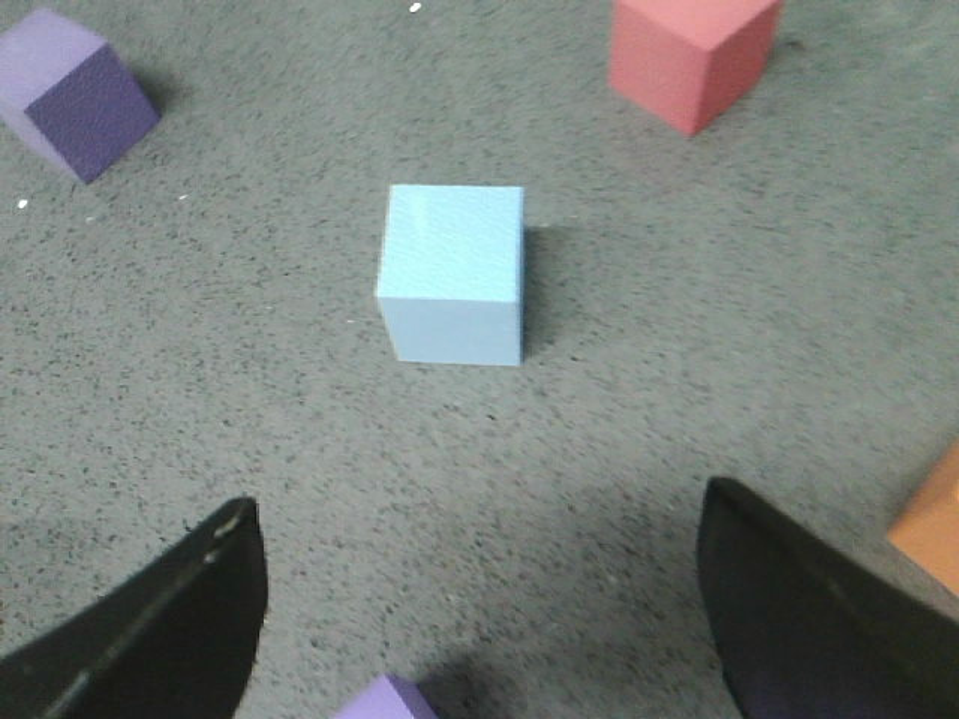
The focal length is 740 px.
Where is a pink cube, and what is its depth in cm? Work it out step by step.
Pixel: (684, 56)
Edge pixels: (610, 67), (763, 67)
Apparent span = 763 − 610 = 153 px
True span ≈ 8.4 cm
Depth = focal length × true span ÷ apparent span = 740 × 8.4 ÷ 153 = 40.6 cm
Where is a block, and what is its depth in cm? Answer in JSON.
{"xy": [71, 101], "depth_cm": 39.8}
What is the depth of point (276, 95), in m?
0.455
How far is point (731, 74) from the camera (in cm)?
39.6
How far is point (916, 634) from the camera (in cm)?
7.3
